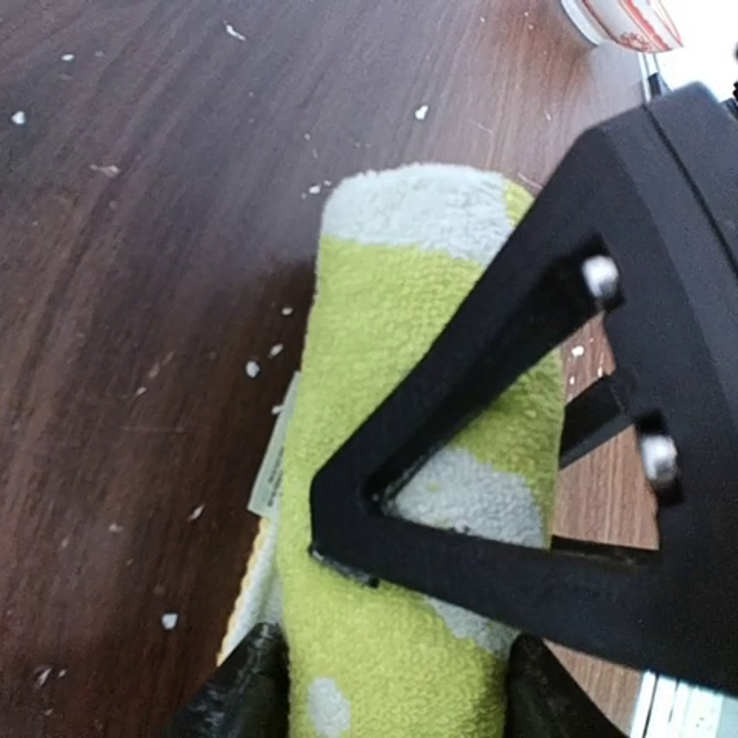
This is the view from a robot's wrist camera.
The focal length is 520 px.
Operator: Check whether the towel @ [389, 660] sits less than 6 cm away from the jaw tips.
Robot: yep
